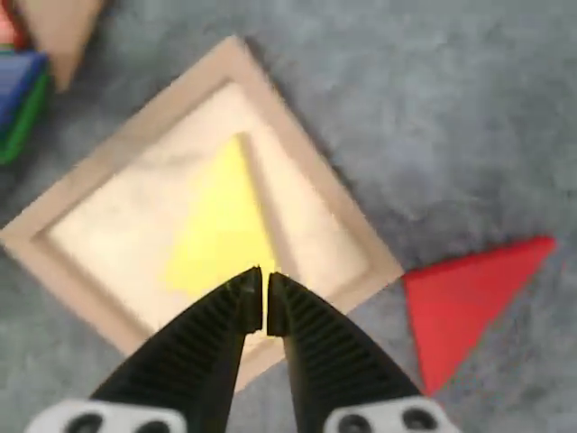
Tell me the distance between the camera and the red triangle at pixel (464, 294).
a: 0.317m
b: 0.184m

b

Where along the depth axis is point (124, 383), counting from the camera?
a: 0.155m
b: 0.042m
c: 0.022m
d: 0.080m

d

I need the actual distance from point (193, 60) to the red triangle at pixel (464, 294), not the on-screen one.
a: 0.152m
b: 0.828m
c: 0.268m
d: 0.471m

a

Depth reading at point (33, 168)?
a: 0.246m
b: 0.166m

b

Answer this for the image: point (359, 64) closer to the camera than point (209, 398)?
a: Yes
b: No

b

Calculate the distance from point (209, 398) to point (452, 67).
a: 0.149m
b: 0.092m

a

